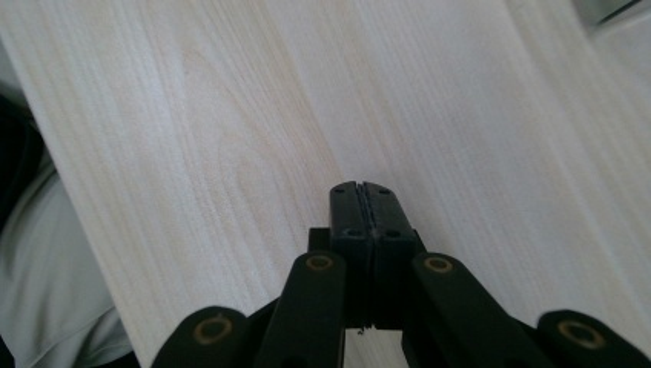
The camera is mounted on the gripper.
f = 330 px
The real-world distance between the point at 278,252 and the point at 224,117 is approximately 2 inches.
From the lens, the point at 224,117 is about 5 inches away.
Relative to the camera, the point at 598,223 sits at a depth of 5 inches.
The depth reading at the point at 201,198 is 5 inches.
